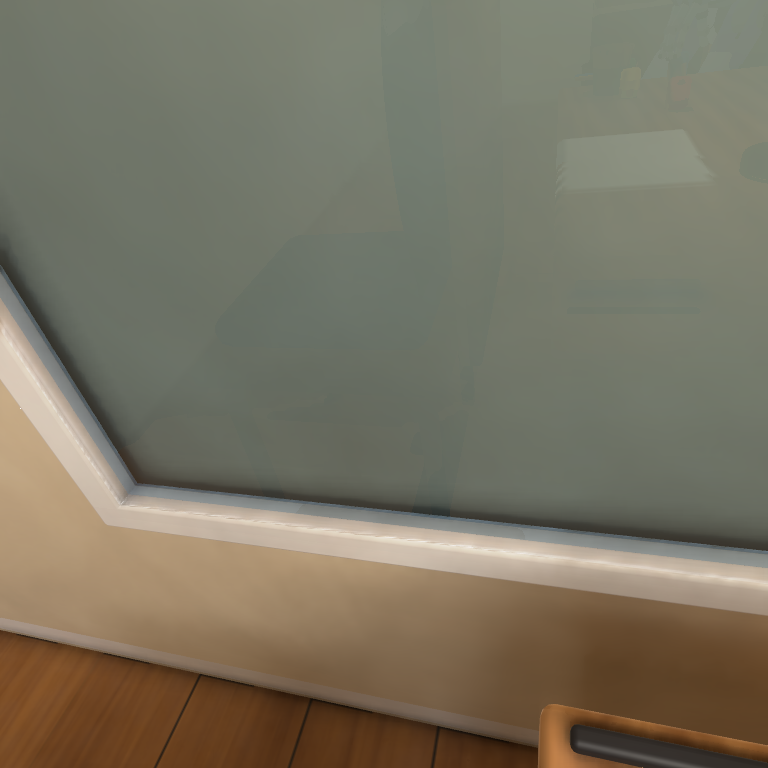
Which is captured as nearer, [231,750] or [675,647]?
[675,647]

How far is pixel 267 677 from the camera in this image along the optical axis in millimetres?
1007

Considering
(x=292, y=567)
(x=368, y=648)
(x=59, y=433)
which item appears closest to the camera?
(x=59, y=433)

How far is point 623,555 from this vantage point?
0.496 metres

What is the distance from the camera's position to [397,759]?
3.013 feet

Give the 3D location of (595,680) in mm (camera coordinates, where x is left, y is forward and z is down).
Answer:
(-279, 717, 391)

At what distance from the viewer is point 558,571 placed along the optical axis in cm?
51.2

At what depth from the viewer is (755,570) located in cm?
46.7

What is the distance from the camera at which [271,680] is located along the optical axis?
1011 mm

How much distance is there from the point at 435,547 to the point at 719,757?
29.8 cm

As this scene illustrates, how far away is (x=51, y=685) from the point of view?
1113mm

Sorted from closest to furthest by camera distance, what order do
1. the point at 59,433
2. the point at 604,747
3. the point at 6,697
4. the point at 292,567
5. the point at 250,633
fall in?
the point at 604,747 → the point at 59,433 → the point at 292,567 → the point at 250,633 → the point at 6,697

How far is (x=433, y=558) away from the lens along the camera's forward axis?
54.9cm

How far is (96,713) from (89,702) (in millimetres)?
32

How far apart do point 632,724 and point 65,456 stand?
1.920 ft

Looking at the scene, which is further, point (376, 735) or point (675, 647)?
point (376, 735)

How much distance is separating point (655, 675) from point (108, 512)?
2.296ft

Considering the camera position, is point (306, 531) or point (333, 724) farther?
point (333, 724)

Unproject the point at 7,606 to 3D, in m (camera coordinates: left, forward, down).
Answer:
(0.775, 1.121, 0.458)

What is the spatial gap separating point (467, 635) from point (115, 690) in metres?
0.789

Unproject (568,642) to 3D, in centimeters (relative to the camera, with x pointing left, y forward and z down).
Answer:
(-22.9, 67.5, 32.1)

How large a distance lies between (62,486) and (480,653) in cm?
61.8

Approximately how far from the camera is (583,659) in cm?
69.2
